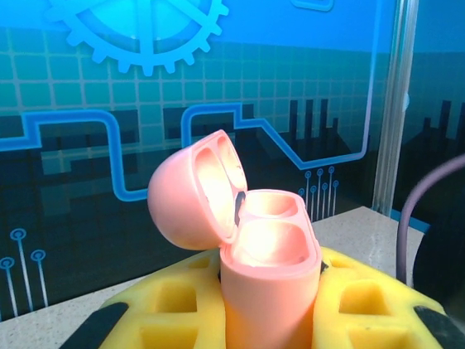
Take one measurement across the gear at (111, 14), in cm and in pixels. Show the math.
True span ≈ 26.5 cm
Endpoints: (46, 14), (227, 14)
Span in the image = 227 - 46 = 181 px
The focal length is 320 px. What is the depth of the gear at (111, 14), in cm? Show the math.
Depth = focal length · true span / span in the image = 320 · 26.5 / 181 = 46.9 cm
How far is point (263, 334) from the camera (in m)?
0.062
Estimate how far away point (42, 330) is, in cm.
44.1
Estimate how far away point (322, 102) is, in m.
0.719
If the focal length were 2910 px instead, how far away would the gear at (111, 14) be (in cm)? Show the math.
Depth = focal length · true span / span in the image = 2910 · 26.5 / 181 = 426.0 cm
